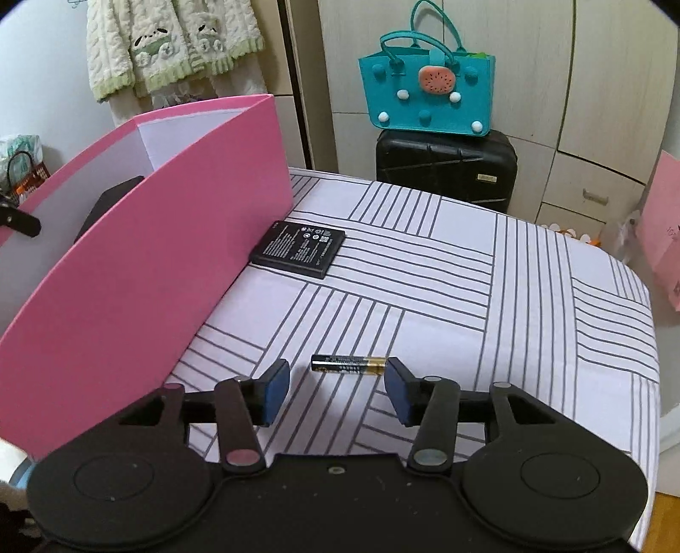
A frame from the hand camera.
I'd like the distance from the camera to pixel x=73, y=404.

11.3 cm

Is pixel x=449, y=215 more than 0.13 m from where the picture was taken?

yes

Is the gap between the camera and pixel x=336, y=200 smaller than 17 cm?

no

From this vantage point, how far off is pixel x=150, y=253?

15.0 cm

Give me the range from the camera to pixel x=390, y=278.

22.6 cm

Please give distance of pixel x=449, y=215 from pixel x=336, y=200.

10.7 cm

